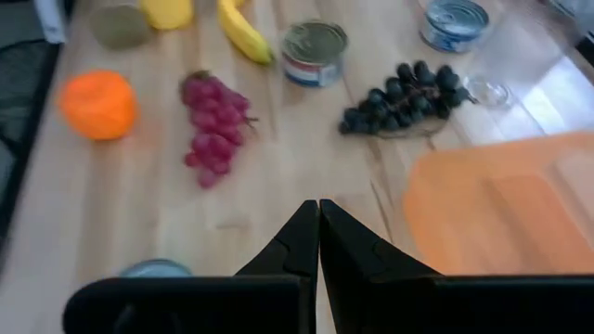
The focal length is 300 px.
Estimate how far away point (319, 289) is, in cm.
27.1
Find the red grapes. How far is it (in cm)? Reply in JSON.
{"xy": [212, 139], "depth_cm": 29.7}
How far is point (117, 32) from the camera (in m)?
0.403
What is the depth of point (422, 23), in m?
0.439
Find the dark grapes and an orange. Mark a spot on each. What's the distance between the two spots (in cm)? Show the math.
Dark grapes: at (404, 96), depth ≈ 34.7 cm
Orange: at (98, 103), depth ≈ 30.4 cm
Difference in the image plane ≈ 32.5 cm
Depth difference = 34.7 - 30.4 = 4.3 cm
Straight-line distance = sqrt(difference in the image plane^2 + depth difference^2) = sqrt(32.5^2 + 4.3^2) = 32.8 cm
